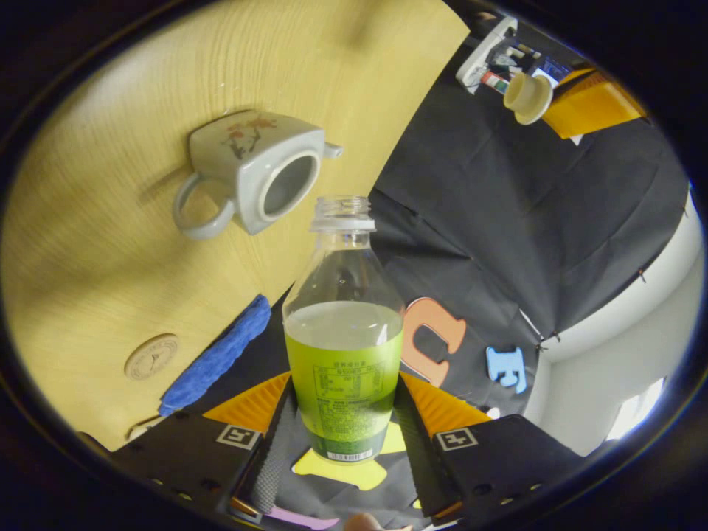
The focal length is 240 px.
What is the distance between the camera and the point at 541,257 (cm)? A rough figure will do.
72 cm
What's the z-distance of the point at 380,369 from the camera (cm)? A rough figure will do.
9 cm
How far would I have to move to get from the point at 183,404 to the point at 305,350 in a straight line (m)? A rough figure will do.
0.60 m
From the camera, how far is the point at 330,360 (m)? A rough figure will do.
0.09 m
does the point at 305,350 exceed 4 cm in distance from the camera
yes
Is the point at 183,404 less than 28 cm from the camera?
no
